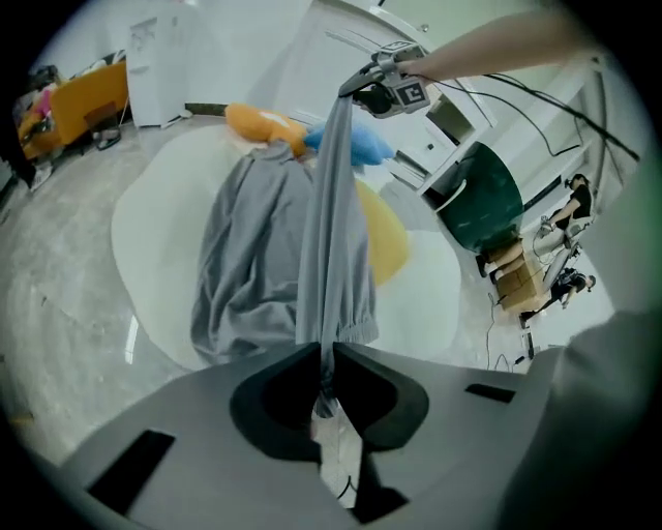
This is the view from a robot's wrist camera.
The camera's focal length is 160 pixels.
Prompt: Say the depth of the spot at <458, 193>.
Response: 74.0 cm

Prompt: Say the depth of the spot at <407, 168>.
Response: 75.2 cm

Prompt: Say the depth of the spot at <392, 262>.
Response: 28.8 cm

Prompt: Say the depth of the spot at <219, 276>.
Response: 17.5 cm

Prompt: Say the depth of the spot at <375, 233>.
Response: 30.1 cm

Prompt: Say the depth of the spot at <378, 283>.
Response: 25.5 cm

